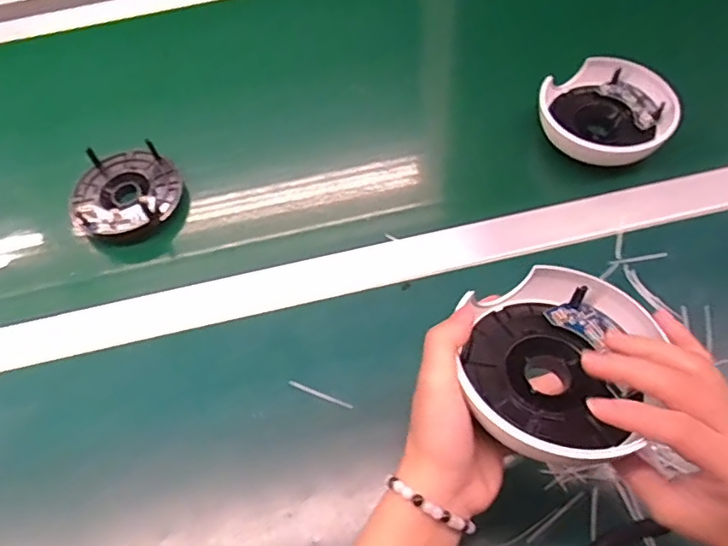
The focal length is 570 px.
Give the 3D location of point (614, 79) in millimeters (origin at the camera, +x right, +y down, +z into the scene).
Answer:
(243, -188, 559)

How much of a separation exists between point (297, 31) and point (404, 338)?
30.87 inches

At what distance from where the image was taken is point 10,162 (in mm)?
1070

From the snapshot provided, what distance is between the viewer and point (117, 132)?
1.156m

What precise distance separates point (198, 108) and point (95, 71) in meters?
0.202

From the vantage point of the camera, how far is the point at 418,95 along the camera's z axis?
1067 millimetres

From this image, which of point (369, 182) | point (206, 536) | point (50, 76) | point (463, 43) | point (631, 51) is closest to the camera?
point (206, 536)

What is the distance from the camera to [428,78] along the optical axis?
102.6 centimetres

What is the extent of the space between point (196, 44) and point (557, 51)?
0.643m

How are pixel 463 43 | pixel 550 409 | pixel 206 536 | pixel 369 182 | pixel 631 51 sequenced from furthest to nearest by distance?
pixel 463 43, pixel 631 51, pixel 369 182, pixel 206 536, pixel 550 409

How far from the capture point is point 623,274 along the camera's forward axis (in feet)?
1.560

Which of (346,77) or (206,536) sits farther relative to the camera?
(346,77)

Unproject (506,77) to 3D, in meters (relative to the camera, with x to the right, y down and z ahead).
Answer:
(0.229, -0.316, 0.923)

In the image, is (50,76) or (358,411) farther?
(50,76)

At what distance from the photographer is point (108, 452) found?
1.393 feet

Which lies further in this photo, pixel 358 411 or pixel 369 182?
pixel 369 182

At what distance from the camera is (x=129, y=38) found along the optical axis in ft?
3.412

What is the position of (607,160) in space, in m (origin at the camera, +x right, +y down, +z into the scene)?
(0.217, -0.100, 0.513)

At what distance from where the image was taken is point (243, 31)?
1.033 m

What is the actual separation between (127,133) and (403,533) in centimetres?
109.4

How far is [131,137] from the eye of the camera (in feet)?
3.817

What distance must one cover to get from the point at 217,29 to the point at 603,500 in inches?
38.07

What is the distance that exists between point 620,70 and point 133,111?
36.21 inches
